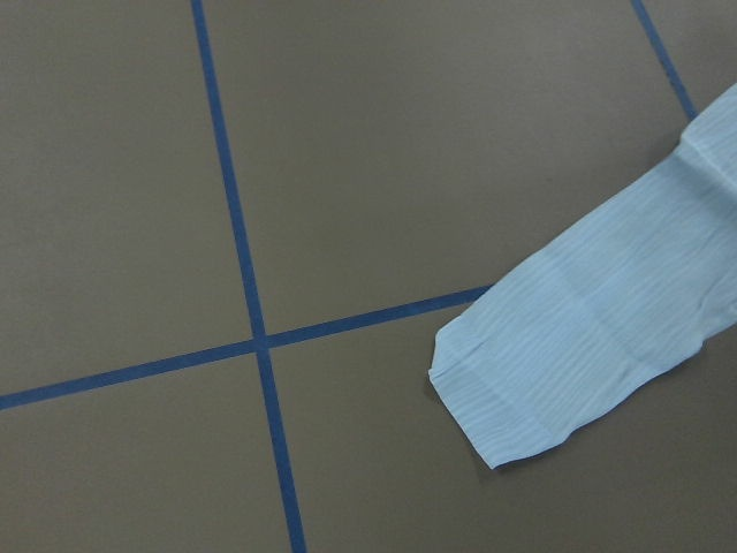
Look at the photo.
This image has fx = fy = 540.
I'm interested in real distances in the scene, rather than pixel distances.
point 654,341 / point 587,270 distance: 2.8 inches
camera-to-point 594,425 distance: 15.4 inches
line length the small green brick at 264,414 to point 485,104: not found
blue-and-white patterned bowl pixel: blue-and-white patterned bowl not visible
